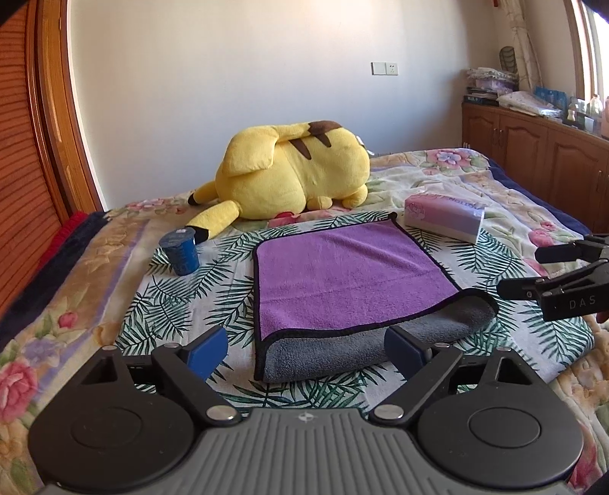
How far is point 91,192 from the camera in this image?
1.363m

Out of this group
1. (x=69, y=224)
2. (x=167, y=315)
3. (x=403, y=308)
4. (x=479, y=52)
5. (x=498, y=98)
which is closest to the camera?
(x=403, y=308)

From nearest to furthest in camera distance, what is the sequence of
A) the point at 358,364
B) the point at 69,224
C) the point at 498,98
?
the point at 358,364
the point at 69,224
the point at 498,98

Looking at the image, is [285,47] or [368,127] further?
[368,127]

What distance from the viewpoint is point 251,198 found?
24.33 inches

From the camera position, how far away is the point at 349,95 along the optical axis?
57.04 inches

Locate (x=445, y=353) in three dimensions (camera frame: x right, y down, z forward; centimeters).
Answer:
(4.9, 3.2, 8.9)

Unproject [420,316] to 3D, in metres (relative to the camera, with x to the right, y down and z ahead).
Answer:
(0.139, 0.065, 0.326)

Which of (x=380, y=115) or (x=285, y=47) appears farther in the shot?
(x=380, y=115)

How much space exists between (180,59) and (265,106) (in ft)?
1.963

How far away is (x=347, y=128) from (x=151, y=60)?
4.142 feet

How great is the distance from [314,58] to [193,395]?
172.3cm

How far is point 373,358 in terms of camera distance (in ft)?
0.908

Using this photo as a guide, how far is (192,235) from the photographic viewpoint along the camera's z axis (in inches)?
17.96

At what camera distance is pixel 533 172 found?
108.7cm

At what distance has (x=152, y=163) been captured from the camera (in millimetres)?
1478

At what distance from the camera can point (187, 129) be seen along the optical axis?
1.414 m

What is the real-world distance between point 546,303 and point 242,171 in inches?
22.89

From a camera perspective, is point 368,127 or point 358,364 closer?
point 358,364

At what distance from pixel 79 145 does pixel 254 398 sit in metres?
1.851

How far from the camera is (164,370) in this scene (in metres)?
0.076

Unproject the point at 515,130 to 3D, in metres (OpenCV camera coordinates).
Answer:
(1.155, -0.741, 1.122)

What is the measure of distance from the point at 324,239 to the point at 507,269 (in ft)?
1.096
